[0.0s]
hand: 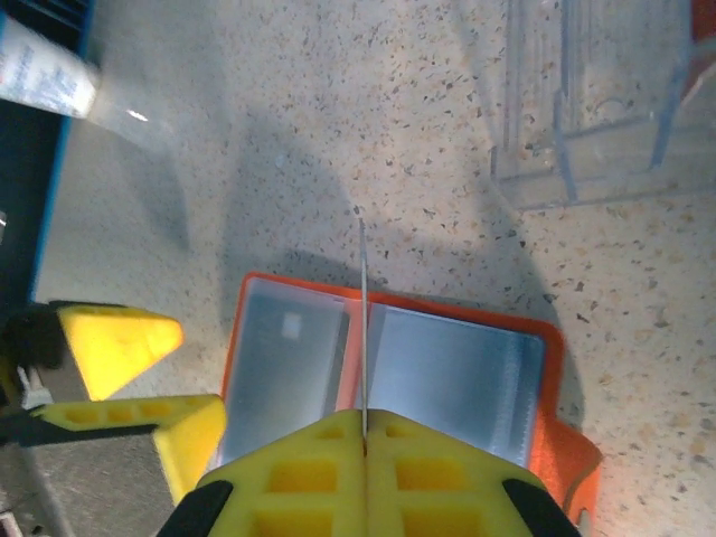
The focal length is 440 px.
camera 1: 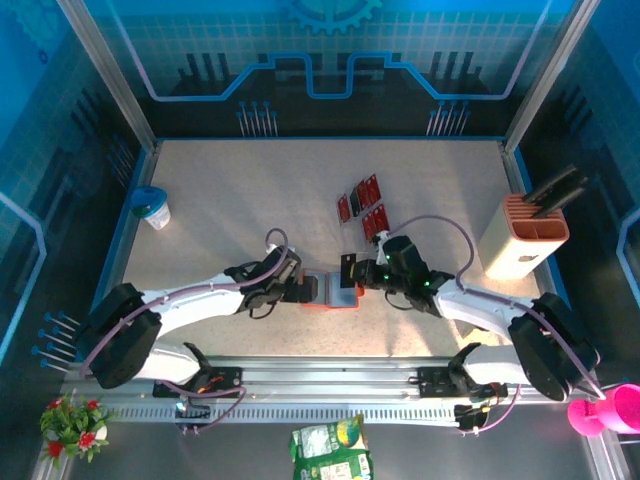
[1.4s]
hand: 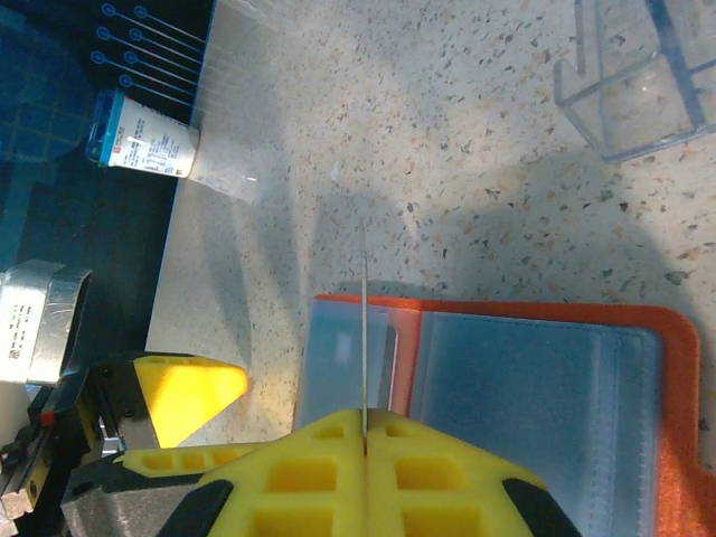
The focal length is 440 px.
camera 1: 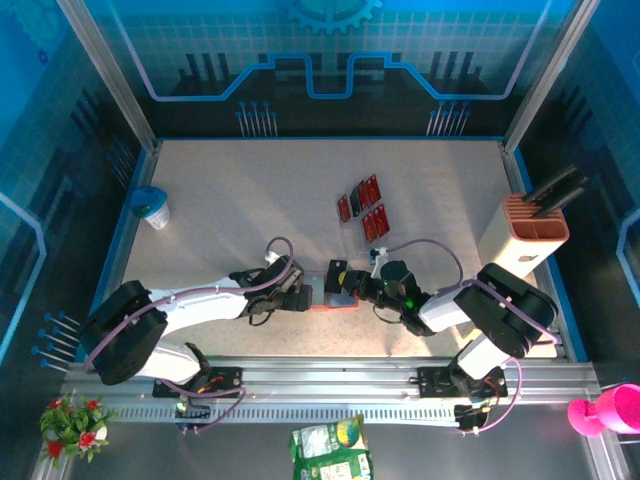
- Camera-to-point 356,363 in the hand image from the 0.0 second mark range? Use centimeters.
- 17.8cm
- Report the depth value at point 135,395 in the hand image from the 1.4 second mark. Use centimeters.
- 24.0cm
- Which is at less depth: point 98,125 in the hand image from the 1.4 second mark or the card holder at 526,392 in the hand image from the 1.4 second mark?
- the card holder at 526,392 in the hand image from the 1.4 second mark
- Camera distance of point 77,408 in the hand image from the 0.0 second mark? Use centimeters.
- 14.9cm
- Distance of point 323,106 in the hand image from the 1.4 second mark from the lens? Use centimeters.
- 26.0cm
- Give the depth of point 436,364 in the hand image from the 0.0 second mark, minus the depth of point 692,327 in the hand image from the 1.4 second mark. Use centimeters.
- 7.2cm
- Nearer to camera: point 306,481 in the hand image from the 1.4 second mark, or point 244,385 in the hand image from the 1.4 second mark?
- point 306,481 in the hand image from the 1.4 second mark
